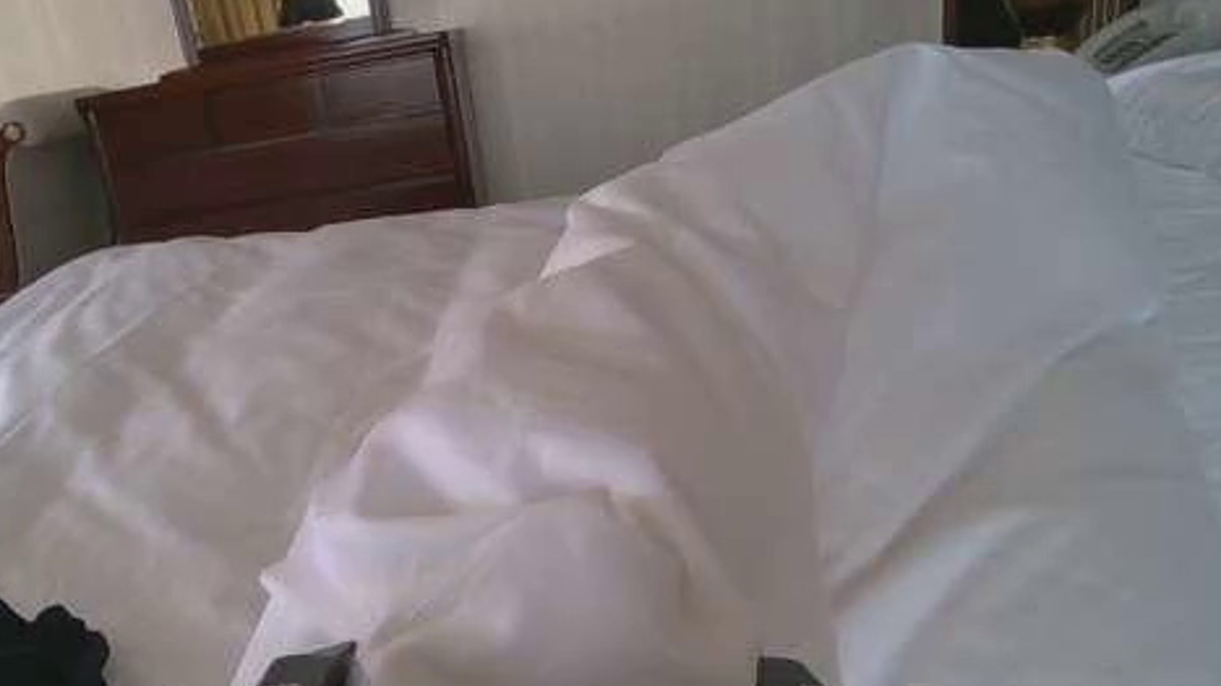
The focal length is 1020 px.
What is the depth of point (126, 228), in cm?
326.0
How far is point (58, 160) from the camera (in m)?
3.170
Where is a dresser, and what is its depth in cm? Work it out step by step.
Location: (277, 134)
Edge pixels: (100, 161), (459, 108)
Apparent size = √((459 - 100)² + (161 - 108)²) = 363 px
Physical size ≈ 114.2 cm
Depth = focal length · physical size / apparent size = 1020 · 114.2 / 363 = 320.9 cm
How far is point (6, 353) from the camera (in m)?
1.233
